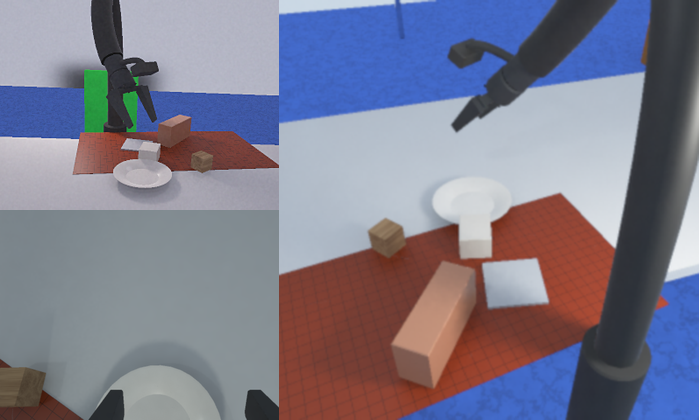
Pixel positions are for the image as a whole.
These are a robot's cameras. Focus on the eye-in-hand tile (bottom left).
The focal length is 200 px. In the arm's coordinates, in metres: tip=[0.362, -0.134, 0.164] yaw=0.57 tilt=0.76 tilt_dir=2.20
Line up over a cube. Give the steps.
Cube: pixel (12, 388)
Going straight down, the gripper lands at: (179, 405)
Gap right in the image ≈ -0.188 m
Gap up in the image ≈ 0.017 m
Image right, in the arm's axes = (cos(yaw), sin(yaw)) = (cos(0.57), sin(0.57)) = (0.842, 0.540)
Image up, in the arm's axes = (-sin(yaw), cos(yaw)) = (-0.540, 0.842)
Move = gap right × image right + gap up × image up = -0.188 × (0.842, 0.540) + 0.017 × (-0.540, 0.842) = (-0.167, -0.087) m
Target = tip + move = (0.362, -0.134) + (-0.167, -0.087) = (0.195, -0.221) m
Distance to move = √((-0.167)² + (-0.087)²) = 0.188 m
Lined up to begin with (within 0.02 m)? 0.188 ≥ 0.02, so no
